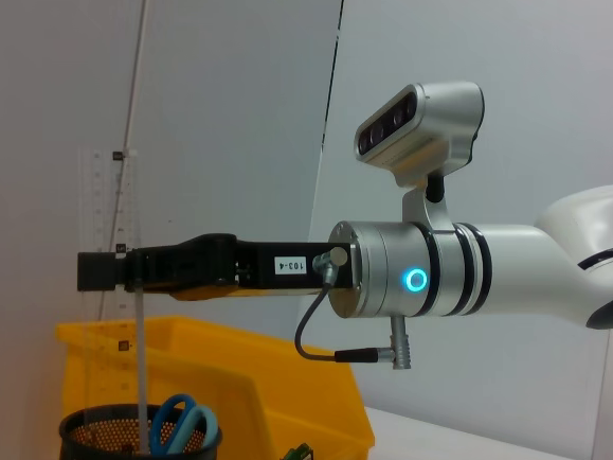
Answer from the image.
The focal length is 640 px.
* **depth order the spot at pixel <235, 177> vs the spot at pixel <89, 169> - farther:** The spot at pixel <235, 177>
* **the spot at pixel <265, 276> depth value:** 0.362 m
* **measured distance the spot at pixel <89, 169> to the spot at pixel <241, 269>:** 0.235 m
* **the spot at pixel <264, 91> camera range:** 0.765 m
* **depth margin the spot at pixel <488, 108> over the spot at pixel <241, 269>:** 0.469 m
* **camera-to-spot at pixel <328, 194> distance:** 0.913 m
